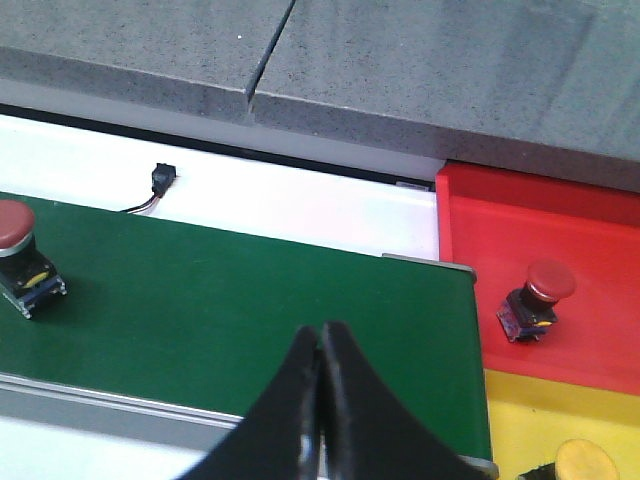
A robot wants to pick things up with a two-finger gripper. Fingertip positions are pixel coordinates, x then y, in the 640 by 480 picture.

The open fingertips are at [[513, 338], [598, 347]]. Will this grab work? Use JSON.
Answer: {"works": false, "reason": "misses"}

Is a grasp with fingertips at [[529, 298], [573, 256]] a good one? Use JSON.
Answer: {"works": false, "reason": "finger_hits_object"}

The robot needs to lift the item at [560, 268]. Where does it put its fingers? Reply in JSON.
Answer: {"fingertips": [[505, 277], [570, 320]]}

